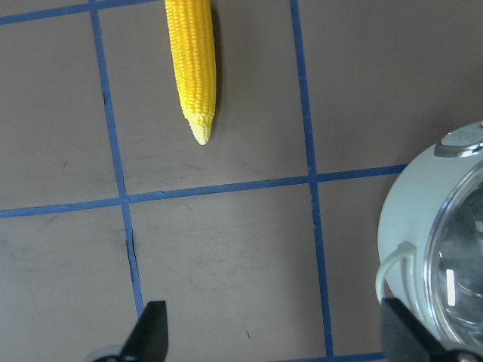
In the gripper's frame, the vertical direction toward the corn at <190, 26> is up.
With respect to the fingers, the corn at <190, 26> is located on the left.
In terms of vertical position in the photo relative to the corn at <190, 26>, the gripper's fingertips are further down.
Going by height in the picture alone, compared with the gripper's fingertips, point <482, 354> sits lower.
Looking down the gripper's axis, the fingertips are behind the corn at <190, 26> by 24 centimeters.
